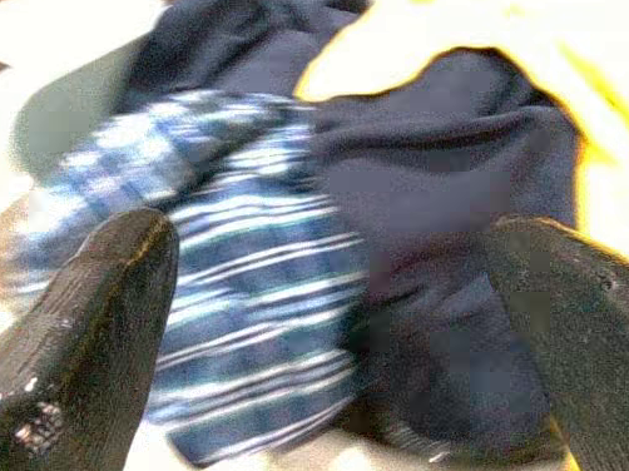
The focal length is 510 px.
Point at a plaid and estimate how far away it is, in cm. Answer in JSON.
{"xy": [254, 373], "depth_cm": 17.4}
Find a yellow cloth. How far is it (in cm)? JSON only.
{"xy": [614, 43], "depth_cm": 21.2}
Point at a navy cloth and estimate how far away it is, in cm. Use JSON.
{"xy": [444, 154], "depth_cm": 17.4}
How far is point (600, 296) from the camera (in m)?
0.070
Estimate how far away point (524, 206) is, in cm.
17.3
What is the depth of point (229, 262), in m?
0.183
